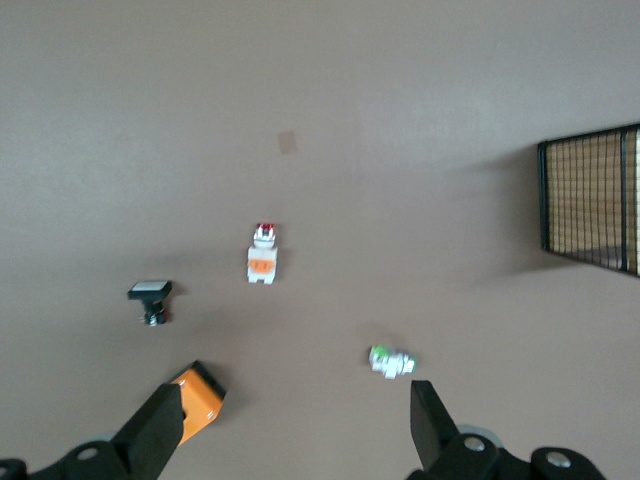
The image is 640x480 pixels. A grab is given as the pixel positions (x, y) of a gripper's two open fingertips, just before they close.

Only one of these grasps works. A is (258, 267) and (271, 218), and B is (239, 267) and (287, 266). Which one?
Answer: B

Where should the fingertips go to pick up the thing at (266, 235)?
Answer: [[243, 249], [284, 253]]

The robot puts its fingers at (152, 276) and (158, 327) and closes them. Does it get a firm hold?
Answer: Yes

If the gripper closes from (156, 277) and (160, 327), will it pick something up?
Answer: Yes

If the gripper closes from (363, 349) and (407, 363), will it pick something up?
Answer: No

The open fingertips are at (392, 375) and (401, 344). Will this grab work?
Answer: Yes

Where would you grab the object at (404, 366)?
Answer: [[374, 338], [403, 375]]

